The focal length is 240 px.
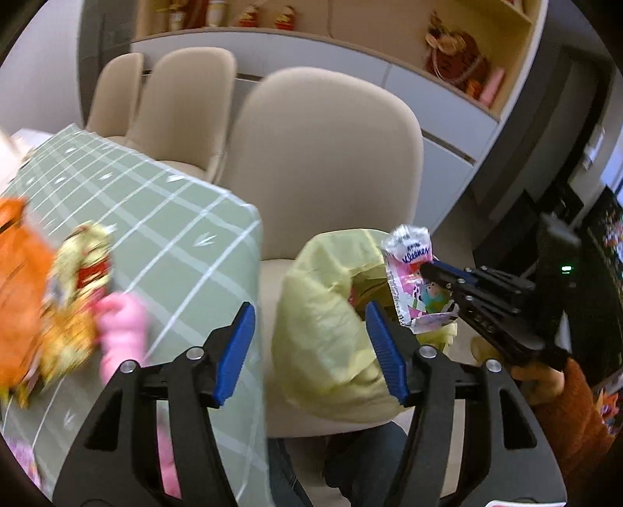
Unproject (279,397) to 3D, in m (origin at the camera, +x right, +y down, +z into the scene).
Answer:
(-0.058, 0.293, 0.403)

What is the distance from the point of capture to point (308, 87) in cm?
36.9

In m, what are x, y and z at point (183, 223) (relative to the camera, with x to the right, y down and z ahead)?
(-0.115, -0.023, 0.199)

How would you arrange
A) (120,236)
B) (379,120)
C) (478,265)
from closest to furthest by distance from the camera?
(120,236)
(379,120)
(478,265)

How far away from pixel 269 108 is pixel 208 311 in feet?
1.204

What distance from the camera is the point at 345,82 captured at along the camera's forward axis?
1.243 ft

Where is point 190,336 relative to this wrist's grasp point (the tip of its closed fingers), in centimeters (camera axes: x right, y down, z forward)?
(-8.0, 2.5, 1.0)

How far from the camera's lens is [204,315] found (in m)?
0.153

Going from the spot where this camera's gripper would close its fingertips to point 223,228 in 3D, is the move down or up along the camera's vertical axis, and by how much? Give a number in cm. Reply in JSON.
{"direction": "up", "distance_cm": 5.3}

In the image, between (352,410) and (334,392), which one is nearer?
(334,392)

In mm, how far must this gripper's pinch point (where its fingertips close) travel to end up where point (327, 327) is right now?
93

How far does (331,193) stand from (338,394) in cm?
36.8

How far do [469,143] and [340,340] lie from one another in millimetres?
814

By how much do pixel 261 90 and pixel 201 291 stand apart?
0.372 metres

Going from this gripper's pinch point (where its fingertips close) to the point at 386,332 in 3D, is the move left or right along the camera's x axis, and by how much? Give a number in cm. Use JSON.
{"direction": "right", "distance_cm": 3.1}

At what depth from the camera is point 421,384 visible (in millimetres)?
61

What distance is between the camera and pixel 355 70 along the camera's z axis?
600mm

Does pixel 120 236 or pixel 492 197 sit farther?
pixel 492 197

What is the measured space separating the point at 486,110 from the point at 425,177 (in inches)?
14.16

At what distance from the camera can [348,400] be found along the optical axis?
217mm

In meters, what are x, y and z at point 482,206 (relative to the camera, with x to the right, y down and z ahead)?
(1.884, -0.466, 2.067)

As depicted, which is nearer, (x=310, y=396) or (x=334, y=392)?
(x=334, y=392)

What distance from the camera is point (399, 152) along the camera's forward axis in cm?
43.8

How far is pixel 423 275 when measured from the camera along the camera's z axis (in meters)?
0.227

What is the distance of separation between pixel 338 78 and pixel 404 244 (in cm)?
35.9

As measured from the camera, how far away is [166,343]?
13.1cm

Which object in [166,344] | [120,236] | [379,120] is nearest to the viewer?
[166,344]
